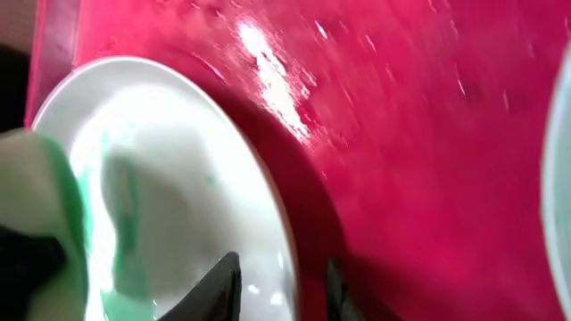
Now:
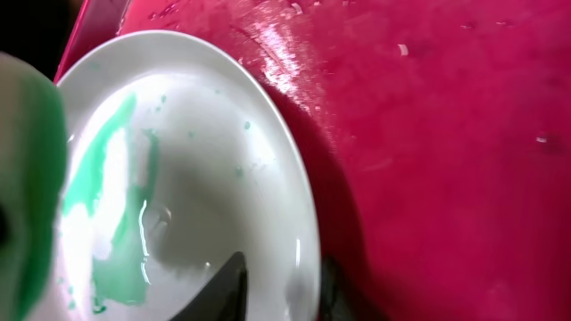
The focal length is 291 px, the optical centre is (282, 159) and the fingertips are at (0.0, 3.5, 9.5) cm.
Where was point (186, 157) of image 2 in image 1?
[160, 174]
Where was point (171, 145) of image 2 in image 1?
[146, 166]
